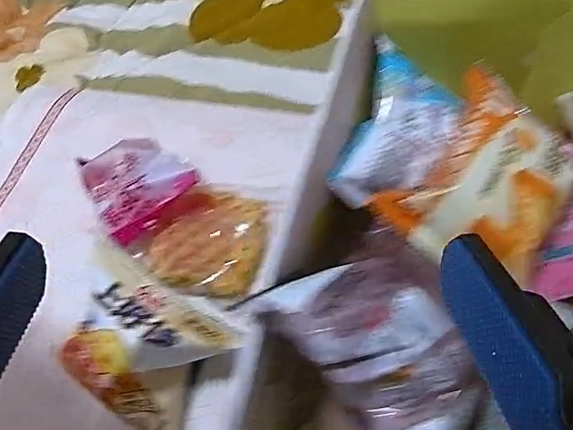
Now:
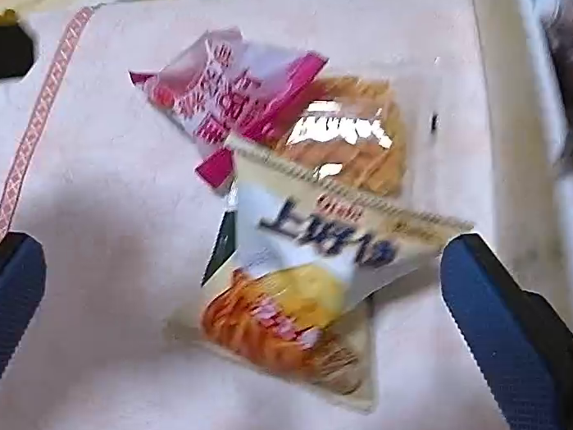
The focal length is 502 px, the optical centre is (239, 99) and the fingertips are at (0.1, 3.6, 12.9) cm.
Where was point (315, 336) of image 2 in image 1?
[110, 380]
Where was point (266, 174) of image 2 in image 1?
[108, 261]
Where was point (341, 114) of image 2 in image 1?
[212, 222]
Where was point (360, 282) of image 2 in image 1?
[149, 353]
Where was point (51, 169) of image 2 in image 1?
[13, 216]
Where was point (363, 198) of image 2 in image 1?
[173, 295]
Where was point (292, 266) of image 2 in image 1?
[103, 328]
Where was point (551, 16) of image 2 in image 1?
[364, 177]
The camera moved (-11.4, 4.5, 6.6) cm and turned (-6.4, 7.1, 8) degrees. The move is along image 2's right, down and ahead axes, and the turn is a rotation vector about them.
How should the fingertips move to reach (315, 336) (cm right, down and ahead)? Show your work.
Match in image 1: (110, 380)
Lens distortion: too large to triangulate
Depth by eye ≈ 19.4 cm
Right of the camera ≈ 3.2 cm
Down from the camera ≈ 10.0 cm
Offset = (right, down, depth) − fingertips = (3.2, 10.0, 19.4) − (0.1, 3.6, 12.9) = (3.1, 6.4, 6.5) cm
If I closed now, would that point be between the fingertips? no
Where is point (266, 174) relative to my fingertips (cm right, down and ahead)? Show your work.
Match in image 1: (108, 261)
Lens distortion: noticeable, but triangulation still works here
With the camera's turn undone = (108, 261) rotated by (6.4, -7.1, -8) degrees = (65, 227)
Disparity in x = 65 − 266 = -201 px
Pixels from centre = 65 − 239 = -174 px
Depth = (focal length × move right − pixels from centre × move ahead) / disparity = (502 × (-11.4) − (-174) × 6.6) / (-201) = (-5722.8 − (-1148.4)) / (-201) = -4574.4 / (-201) = 22.8 cm
Right of the camera = (x − centre x) × depth / focal length = (266 − 239) × 22.8 / 502 = 1.2 cm
Down from the camera = (y − centre y) × depth / focal length = (174 − 99) × 22.8 / 502 = 3.4 cm
Offset = (right, down, depth) − fingertips = (1.2, 3.4, 22.8) − (0.1, 3.6, 12.9) = (1.1, -0.2, 9.9) cm
If I closed now, would that point be between the fingertips? no
